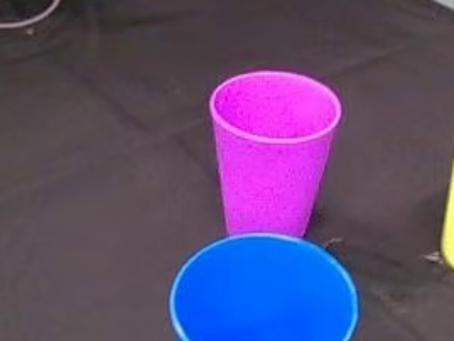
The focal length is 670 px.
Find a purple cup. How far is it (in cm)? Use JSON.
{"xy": [275, 117], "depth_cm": 36.0}
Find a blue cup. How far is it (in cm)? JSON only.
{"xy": [264, 308], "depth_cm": 27.0}
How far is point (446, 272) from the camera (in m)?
0.355
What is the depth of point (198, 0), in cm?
60.9
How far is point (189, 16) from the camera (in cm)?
58.5
